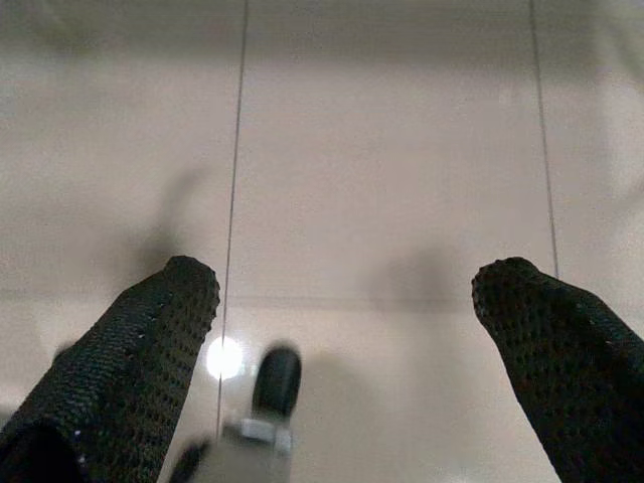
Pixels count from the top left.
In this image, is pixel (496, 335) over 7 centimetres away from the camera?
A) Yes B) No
A)
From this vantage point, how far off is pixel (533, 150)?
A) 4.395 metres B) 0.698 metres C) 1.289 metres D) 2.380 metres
B)
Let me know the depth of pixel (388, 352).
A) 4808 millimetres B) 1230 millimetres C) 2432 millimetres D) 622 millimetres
D)
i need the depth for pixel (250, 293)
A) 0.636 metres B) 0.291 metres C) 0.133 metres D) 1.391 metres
A)
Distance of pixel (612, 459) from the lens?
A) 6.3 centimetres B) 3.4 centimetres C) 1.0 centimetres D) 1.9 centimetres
A)
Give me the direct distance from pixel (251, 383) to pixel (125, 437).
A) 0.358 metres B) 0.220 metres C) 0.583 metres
C)
